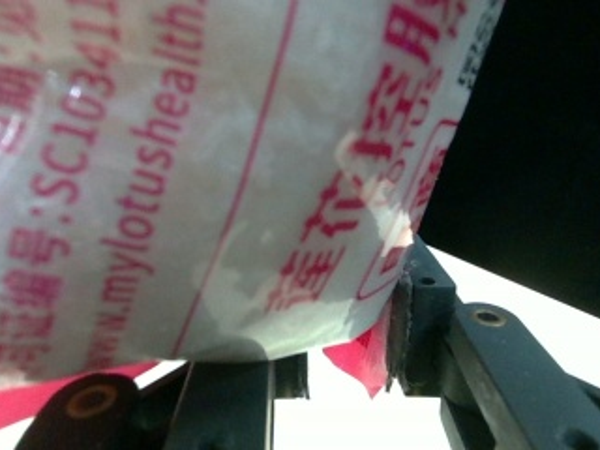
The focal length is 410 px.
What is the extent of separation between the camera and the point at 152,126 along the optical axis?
4.2 cm

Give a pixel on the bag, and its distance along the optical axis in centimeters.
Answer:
(141,188), 4.5 centimeters

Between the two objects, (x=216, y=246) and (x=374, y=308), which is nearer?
(x=216, y=246)

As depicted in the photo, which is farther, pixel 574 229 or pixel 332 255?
pixel 574 229

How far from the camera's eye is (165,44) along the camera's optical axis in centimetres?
4.0

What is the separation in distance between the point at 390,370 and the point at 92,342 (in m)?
0.06

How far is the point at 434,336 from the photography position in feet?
0.26

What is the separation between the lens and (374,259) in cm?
6.3

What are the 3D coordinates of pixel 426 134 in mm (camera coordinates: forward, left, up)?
(56, -17, 13)

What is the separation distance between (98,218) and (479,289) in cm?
27.6

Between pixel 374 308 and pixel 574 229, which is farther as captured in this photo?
pixel 574 229

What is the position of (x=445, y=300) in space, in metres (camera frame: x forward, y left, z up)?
(0.076, -0.027, -0.014)

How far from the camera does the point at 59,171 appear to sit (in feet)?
0.14

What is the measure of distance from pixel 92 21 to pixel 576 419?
0.07 metres

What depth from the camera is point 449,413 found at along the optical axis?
0.07m

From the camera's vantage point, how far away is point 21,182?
0.04 metres

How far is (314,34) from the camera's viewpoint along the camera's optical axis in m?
0.04

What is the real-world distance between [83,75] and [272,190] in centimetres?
2.3
